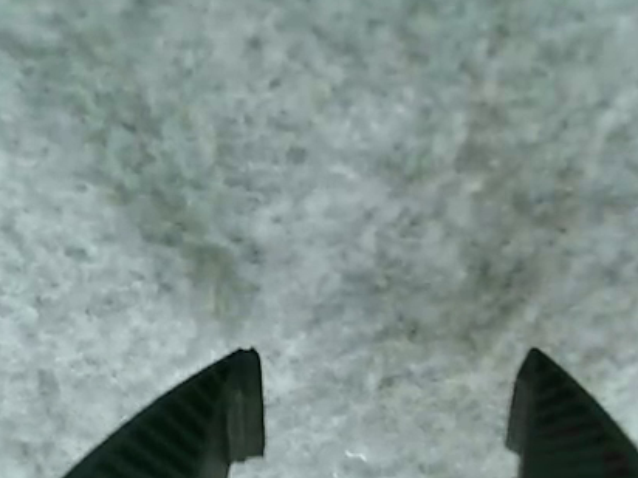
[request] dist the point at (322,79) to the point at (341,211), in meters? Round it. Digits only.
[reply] 0.02
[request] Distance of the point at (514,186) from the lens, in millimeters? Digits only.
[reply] 114
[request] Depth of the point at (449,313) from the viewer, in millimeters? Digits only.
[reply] 130
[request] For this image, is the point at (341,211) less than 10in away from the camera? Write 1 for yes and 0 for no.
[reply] 1
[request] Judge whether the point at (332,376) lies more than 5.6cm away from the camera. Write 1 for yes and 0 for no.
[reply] 1
